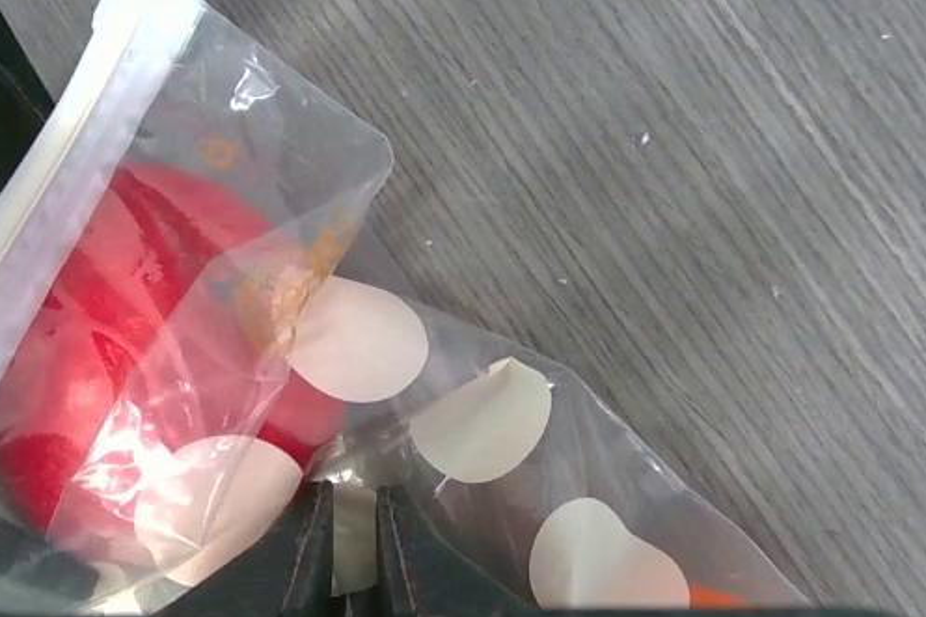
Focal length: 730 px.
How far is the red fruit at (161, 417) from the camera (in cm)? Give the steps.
Real size ≈ 7.5 cm
Opposite edges: (84, 554), (270, 224)
Size in pixels = √((270 − 84)² + (554 − 224)²) = 379 px
Depth = focal length × real size / size in pixels = 730 × 7.5 / 379 = 14.4 cm
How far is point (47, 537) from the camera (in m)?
0.132
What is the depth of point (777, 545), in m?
0.168
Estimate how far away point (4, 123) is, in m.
0.146
